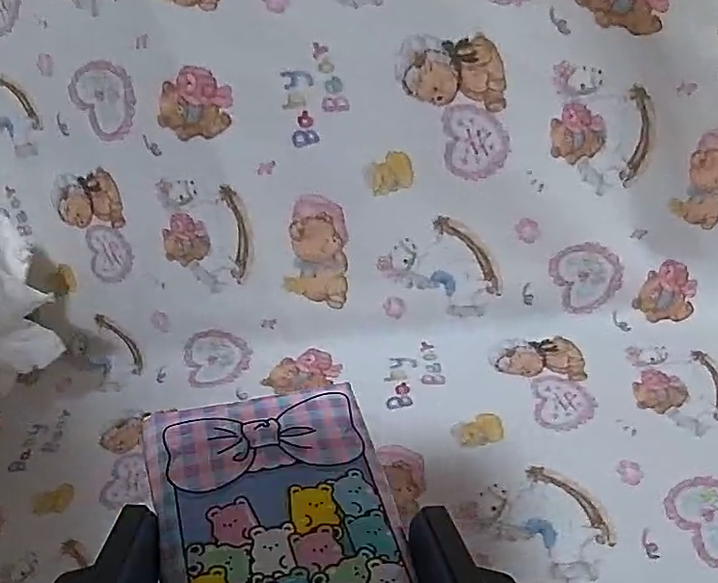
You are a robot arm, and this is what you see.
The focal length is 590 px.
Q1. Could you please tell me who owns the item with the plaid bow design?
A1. Sorry, the photo can't show that.

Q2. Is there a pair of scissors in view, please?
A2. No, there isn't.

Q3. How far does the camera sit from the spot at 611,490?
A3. 17.7 cm

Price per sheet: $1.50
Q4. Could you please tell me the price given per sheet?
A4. $1.50

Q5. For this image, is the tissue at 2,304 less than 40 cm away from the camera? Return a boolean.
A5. True

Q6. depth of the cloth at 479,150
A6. 21.8 cm

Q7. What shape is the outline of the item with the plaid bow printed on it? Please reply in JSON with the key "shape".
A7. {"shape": "rectangular"}

